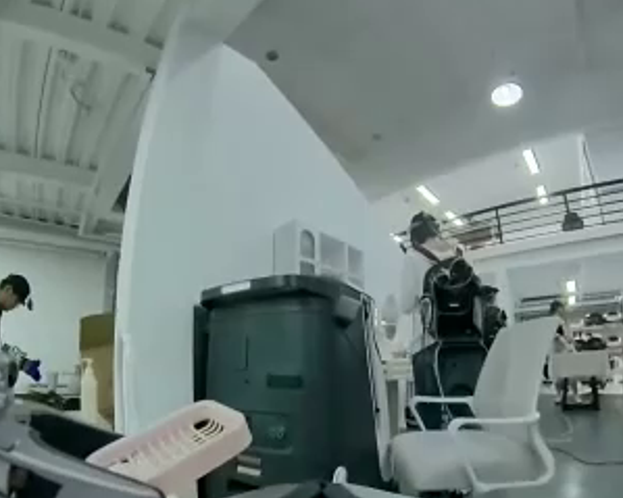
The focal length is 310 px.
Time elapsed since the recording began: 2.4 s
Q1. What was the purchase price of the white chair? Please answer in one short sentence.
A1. The price of the chair cannot be determined from the photo.

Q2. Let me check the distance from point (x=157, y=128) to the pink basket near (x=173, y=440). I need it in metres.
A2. 1.28 m

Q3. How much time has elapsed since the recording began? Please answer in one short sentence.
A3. The time elapsed since the recording began is 2.4 s.

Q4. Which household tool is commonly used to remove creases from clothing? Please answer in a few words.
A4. A clothes iron

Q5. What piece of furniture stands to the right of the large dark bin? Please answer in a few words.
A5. A white chair with armrests

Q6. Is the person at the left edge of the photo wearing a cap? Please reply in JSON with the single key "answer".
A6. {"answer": "yes"}

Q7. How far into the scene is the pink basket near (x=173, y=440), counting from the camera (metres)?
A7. 0.20 m

